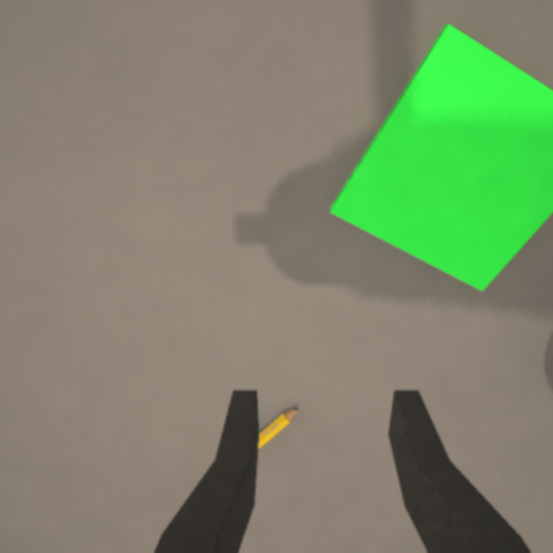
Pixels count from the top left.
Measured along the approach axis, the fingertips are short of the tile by 10.6 centimeters.
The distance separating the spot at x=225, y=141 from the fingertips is 13.0 centimeters.
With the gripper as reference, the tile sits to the right.
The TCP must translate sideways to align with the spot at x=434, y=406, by 7.8 centimeters to the right.
